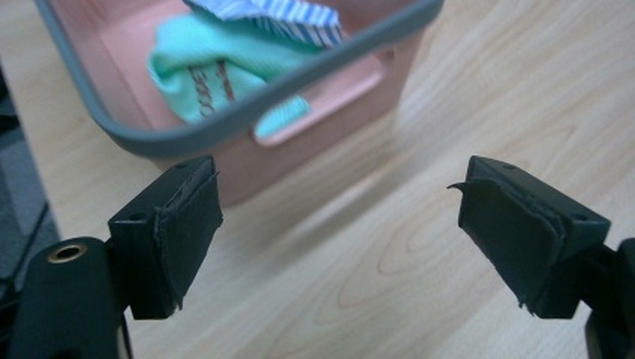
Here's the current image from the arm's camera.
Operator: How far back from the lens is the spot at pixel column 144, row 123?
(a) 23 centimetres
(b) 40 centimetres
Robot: (a)
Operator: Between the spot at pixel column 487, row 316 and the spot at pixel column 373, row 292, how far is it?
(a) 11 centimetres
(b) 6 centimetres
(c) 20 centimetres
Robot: (b)
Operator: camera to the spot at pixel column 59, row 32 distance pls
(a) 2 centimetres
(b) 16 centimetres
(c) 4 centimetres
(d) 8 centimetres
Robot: (b)
